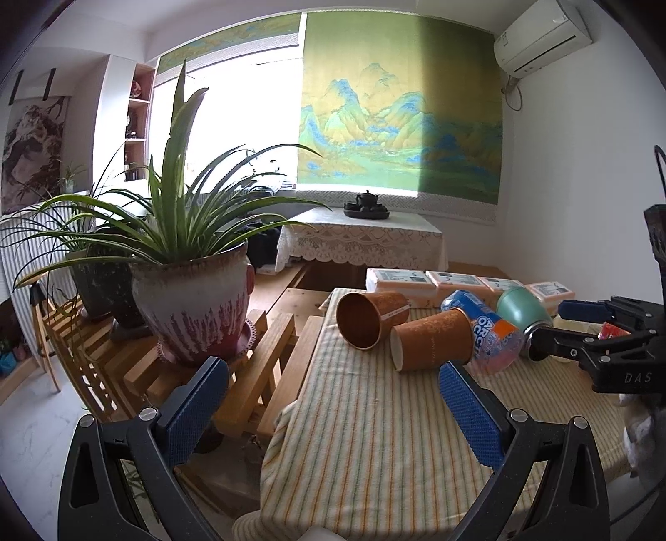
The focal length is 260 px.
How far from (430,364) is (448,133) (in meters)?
1.733

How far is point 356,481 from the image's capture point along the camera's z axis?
0.513 feet

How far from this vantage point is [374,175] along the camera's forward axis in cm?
161.5

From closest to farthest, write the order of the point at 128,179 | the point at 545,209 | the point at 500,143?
1. the point at 545,209
2. the point at 500,143
3. the point at 128,179

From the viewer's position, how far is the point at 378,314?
292 mm

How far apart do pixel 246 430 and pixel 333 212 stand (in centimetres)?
129.0

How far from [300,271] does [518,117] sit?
1.872 meters

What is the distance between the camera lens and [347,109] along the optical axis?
4.760 feet

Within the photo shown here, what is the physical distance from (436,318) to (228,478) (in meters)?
0.572

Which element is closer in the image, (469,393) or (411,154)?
(469,393)

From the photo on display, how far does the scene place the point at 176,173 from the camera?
5.76 inches

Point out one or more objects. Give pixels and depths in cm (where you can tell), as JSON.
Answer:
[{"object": "lace-covered low table", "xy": [358, 237]}, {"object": "green flask", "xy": [523, 312], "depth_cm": 29.2}, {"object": "potted plant", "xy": [196, 304], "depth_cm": 23.3}]

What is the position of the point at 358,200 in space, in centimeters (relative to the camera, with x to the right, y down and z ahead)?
(12.5, -42.9, 128.2)

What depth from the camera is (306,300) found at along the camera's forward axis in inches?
43.93

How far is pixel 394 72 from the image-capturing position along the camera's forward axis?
127.9 cm

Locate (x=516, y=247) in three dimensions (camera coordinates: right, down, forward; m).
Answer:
(1.251, -0.248, 1.427)

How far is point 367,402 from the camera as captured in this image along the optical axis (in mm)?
239
